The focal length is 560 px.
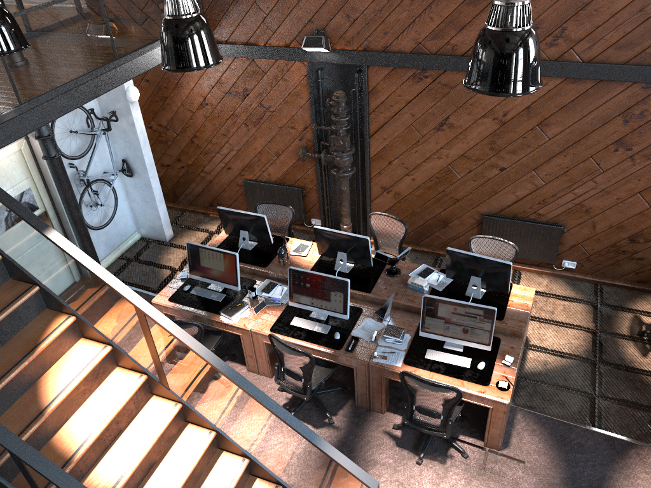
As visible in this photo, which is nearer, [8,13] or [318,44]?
[8,13]

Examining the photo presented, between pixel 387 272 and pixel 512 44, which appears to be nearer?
pixel 512 44

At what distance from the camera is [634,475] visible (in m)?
5.26

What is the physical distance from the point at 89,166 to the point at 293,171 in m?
2.84

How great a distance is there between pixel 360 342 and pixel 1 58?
429 cm

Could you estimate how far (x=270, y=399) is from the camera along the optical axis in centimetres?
391

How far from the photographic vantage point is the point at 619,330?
22.3 ft

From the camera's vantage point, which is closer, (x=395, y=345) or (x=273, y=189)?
(x=395, y=345)

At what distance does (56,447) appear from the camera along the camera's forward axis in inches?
149

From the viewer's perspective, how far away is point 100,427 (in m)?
3.90

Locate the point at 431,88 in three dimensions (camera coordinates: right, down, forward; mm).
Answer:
(1312, -1915, 6946)

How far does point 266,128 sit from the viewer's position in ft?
26.9

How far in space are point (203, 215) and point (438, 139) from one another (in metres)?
4.31

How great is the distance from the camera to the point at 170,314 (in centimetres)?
664

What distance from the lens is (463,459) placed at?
5497 millimetres

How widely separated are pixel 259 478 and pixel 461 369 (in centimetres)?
220

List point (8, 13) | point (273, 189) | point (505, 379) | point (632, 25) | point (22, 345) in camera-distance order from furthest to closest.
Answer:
point (273, 189) → point (632, 25) → point (505, 379) → point (8, 13) → point (22, 345)

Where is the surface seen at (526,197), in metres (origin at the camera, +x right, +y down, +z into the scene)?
(2.59, -0.60, 7.28)

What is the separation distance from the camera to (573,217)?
7.19 metres

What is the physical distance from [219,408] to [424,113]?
15.2 ft

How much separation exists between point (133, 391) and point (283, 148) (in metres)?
4.90

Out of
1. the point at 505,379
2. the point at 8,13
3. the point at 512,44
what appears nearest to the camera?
the point at 512,44

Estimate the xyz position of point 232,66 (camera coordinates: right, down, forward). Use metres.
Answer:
(-1.30, -2.48, 7.85)
